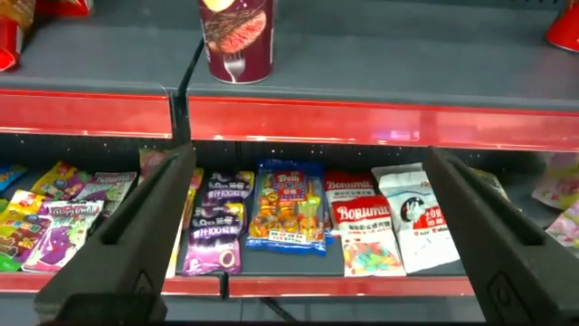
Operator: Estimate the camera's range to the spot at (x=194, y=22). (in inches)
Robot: about 15.1 in
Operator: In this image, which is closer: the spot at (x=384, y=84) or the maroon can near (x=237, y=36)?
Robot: the maroon can near (x=237, y=36)
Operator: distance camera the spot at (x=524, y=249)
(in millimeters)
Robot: about 78 mm
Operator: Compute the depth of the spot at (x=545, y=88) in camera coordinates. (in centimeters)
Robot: about 30.5 cm
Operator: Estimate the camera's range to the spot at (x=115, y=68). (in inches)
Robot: about 11.4 in
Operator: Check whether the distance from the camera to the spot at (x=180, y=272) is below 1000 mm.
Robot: yes
